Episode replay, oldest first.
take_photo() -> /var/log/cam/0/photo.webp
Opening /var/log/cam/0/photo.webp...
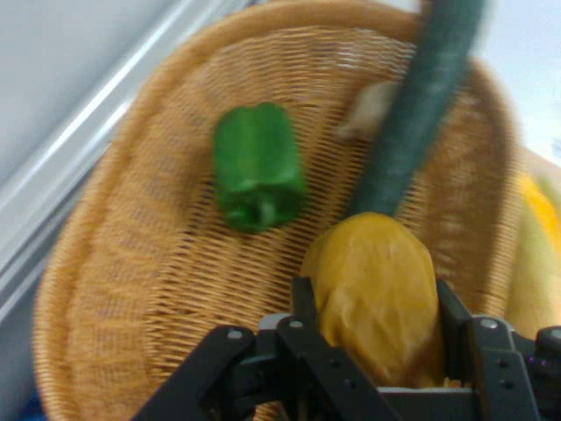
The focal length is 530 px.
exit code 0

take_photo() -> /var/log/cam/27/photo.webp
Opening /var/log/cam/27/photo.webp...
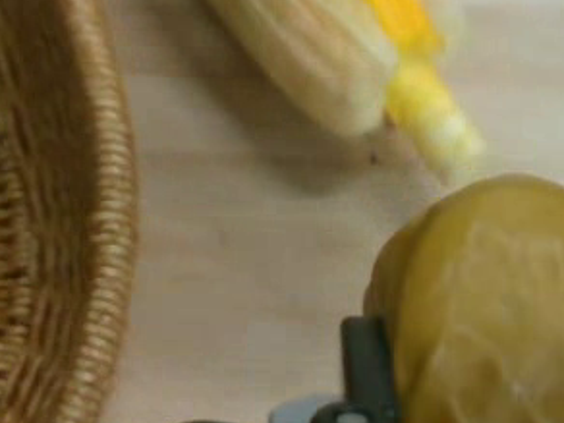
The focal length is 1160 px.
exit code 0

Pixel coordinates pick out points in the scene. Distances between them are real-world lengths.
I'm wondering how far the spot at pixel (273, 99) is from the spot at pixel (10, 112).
3.0 inches
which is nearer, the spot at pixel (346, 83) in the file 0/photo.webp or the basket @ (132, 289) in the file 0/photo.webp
the basket @ (132, 289) in the file 0/photo.webp
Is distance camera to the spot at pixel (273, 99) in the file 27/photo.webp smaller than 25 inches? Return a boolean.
true
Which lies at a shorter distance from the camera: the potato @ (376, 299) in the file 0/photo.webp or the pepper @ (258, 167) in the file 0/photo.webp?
the potato
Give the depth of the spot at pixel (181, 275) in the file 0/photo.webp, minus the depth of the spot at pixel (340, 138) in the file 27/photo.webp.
2.0 inches
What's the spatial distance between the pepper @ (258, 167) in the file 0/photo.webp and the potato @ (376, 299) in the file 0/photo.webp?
8.2 inches
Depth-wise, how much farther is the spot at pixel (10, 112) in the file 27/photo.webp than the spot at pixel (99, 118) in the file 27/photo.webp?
2.8 inches
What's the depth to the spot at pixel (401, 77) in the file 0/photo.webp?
13.8 inches
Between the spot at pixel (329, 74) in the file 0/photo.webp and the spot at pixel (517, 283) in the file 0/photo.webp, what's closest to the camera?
the spot at pixel (517, 283) in the file 0/photo.webp
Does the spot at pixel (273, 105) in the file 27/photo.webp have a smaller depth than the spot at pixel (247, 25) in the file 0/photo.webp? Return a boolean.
true
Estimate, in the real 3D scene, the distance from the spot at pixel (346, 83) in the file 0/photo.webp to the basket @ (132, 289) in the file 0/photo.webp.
9.2 inches
